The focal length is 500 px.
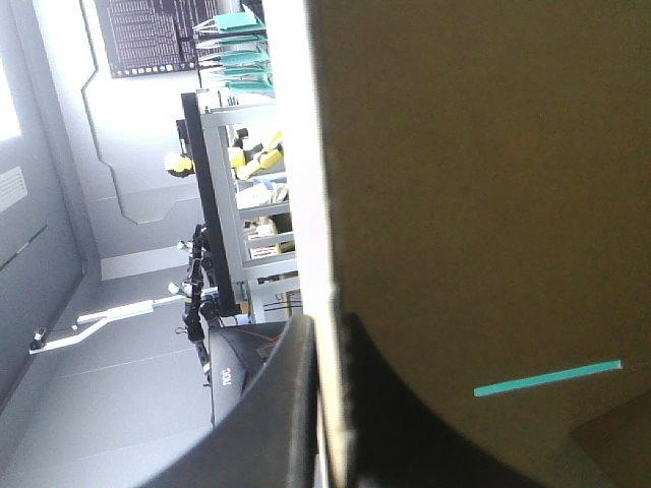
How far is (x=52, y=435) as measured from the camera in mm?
3233

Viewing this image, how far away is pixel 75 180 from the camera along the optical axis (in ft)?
13.582

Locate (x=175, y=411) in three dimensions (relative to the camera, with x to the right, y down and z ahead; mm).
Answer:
(-976, 1291, 3396)

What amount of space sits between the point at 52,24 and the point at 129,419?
2895 mm

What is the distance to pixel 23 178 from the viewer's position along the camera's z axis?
12.427 ft

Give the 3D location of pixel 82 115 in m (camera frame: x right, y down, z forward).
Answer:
(-1.876, -0.819, 3.997)

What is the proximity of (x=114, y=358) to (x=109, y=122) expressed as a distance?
1.843 meters

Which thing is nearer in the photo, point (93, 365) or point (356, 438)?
point (356, 438)

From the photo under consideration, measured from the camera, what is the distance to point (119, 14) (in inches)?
150.53

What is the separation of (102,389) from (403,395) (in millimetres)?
3988

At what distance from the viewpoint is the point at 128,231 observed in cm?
436.6

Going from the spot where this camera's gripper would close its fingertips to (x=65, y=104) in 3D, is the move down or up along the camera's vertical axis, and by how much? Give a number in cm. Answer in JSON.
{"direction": "up", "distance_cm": 92.7}

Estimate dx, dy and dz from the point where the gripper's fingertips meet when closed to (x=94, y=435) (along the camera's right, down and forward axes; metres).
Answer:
(-1.445, 1.350, 3.114)

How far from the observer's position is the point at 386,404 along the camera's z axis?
0.258 feet

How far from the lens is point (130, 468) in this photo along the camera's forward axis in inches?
119.67

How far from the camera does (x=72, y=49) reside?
3850 millimetres

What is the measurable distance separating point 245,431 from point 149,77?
4.324m

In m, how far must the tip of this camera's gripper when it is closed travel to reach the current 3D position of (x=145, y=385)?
3.861

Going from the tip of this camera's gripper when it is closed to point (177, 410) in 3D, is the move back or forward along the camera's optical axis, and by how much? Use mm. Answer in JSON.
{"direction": "forward", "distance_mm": 3285}

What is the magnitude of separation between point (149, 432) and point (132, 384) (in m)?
0.462

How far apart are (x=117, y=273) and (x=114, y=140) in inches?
46.52

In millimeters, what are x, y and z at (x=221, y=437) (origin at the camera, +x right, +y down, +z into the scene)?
(-14, 30, 70)

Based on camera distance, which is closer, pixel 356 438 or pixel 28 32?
pixel 356 438

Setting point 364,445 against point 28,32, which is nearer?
point 364,445

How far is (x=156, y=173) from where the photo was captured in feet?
13.837
